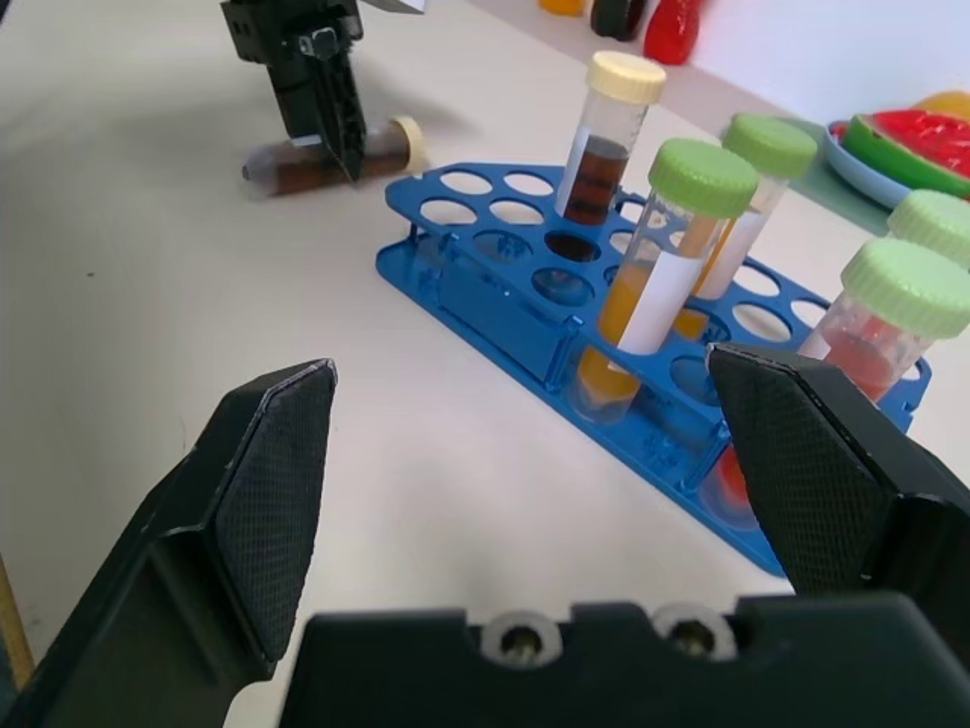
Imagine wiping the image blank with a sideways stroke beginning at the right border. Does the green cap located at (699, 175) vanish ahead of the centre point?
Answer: yes
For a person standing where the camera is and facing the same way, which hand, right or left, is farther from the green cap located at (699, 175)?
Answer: left
